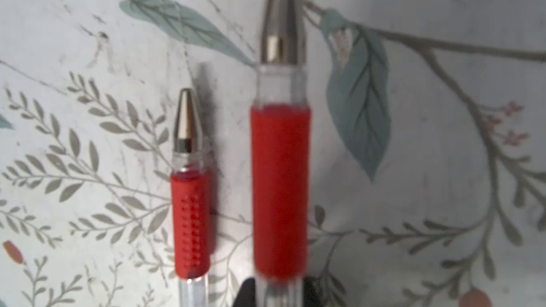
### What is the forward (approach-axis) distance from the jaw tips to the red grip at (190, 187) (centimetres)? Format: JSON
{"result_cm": 0.7}

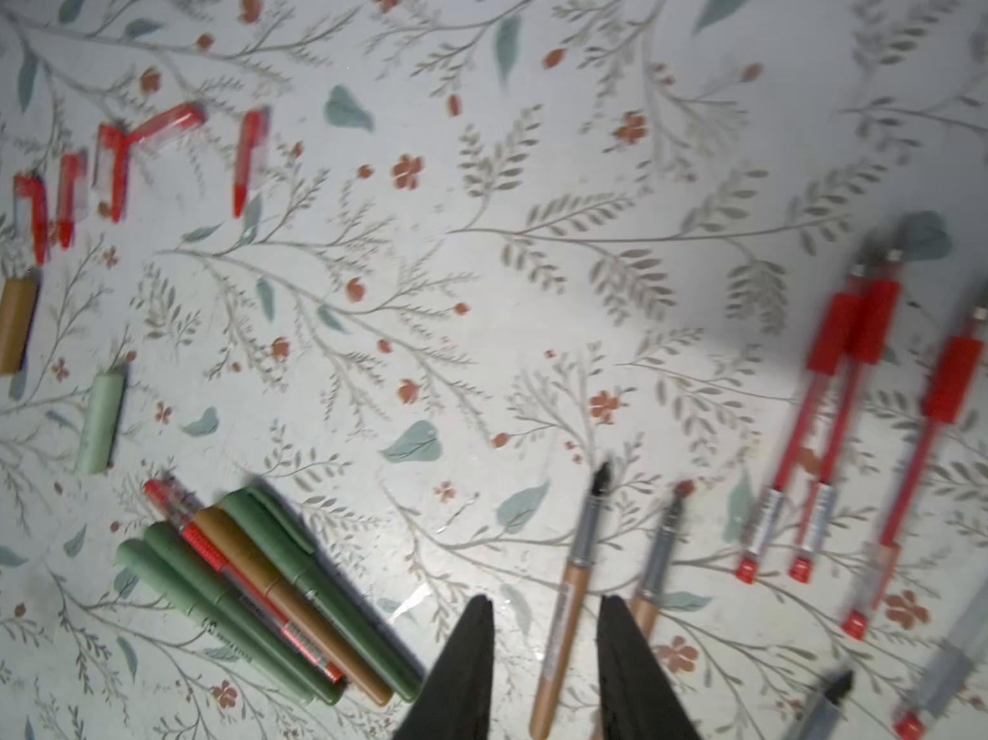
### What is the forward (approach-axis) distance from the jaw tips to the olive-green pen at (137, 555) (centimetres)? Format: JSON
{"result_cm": 10.9}

